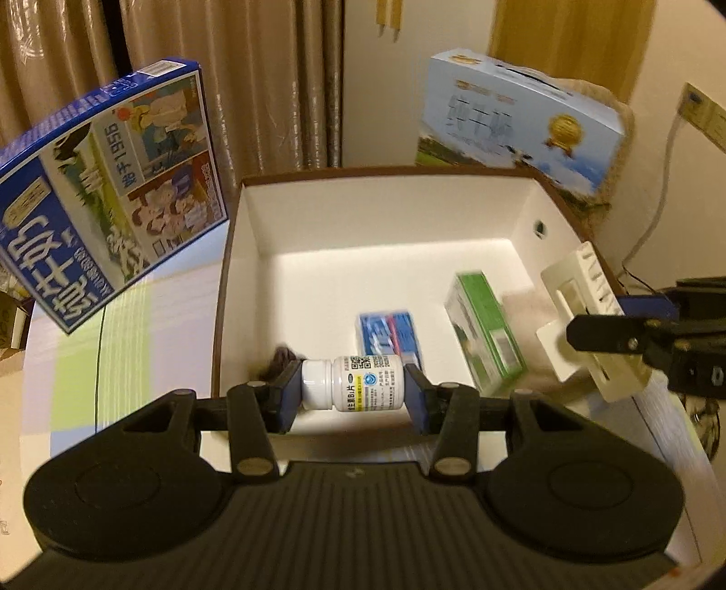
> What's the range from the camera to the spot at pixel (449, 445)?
Relative to the camera, the spot at pixel (449, 445) sits at a depth of 68 mm.
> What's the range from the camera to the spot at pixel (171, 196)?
Relative to the camera, the spot at pixel (171, 196) sits at a depth of 346 mm.
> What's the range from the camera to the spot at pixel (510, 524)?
Relative to the camera, the spot at pixel (510, 524) sits at a depth of 42 mm.
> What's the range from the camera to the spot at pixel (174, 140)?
Relative to the camera, the spot at pixel (174, 140) sits at a depth of 303 mm.
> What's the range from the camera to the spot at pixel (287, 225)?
Relative to the camera, the spot at pixel (287, 225) sits at a depth of 369 mm.
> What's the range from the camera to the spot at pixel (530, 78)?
Relative to the camera, the spot at pixel (530, 78) sits at a depth of 354 mm.
